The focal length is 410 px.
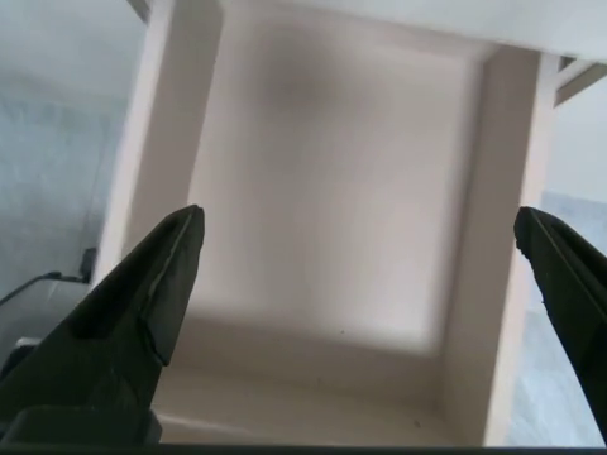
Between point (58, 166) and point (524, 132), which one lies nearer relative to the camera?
point (524, 132)

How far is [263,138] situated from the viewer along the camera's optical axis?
483 millimetres

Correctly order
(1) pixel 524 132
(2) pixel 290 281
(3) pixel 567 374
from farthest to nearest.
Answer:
(3) pixel 567 374 → (2) pixel 290 281 → (1) pixel 524 132

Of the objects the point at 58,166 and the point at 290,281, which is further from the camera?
the point at 58,166

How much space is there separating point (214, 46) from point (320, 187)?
0.636 feet

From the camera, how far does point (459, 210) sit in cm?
47.2

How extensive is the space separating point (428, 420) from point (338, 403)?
93 millimetres

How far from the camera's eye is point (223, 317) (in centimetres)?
47.3

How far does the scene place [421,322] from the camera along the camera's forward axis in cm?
46.2

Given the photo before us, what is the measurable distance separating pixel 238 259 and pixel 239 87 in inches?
7.71

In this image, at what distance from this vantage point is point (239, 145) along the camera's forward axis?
1.576ft

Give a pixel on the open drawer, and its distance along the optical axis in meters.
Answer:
(505, 253), 0.346 meters

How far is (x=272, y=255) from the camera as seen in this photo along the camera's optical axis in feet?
1.566

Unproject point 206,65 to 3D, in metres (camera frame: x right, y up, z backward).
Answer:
(-0.102, 0.172, -0.445)

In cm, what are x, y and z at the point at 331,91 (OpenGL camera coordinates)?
(3.4, 15.8, -48.0)

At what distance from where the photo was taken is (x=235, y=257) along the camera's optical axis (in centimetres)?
47.8

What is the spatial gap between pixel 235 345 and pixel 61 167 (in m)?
0.601

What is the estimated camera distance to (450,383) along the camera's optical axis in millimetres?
417
